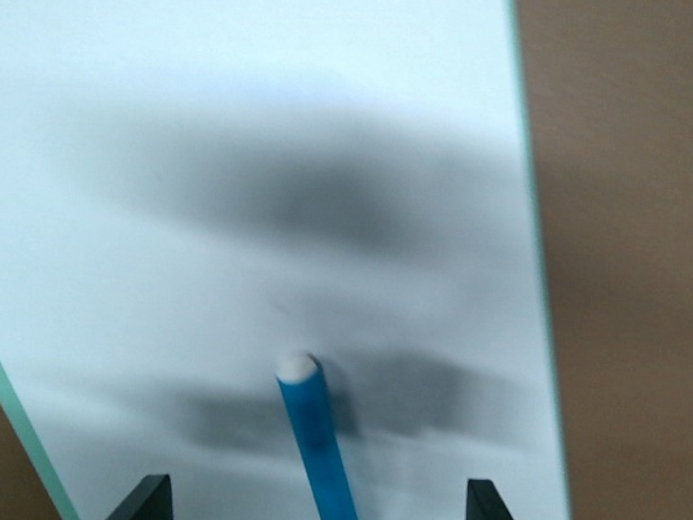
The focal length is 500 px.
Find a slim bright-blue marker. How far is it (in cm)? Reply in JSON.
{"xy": [299, 376], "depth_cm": 18.9}
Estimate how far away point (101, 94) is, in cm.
16.5
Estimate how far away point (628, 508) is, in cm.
22.2
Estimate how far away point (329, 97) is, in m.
0.17
